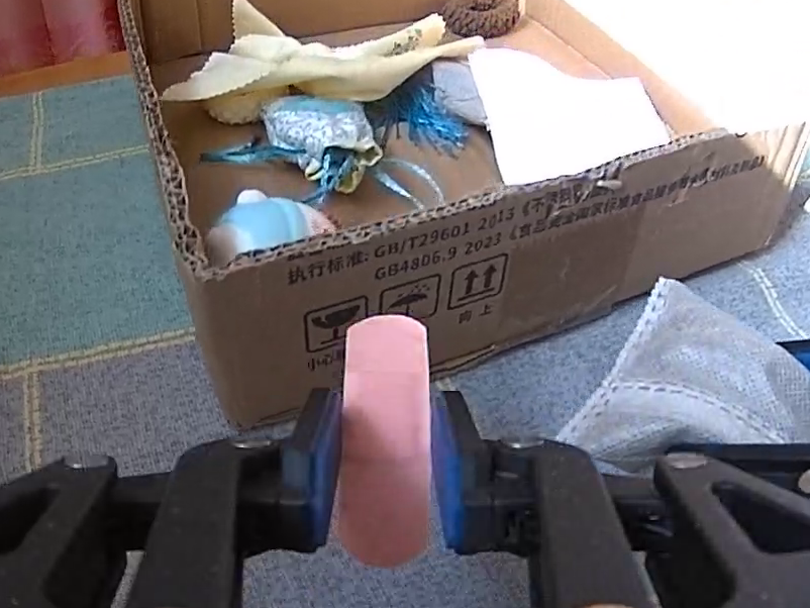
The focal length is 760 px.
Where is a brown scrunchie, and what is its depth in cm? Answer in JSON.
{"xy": [473, 13], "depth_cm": 42.5}
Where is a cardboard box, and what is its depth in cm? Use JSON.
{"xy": [495, 268], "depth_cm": 23.7}
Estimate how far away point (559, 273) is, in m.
0.254
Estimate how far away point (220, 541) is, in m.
0.072
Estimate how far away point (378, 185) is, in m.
0.310
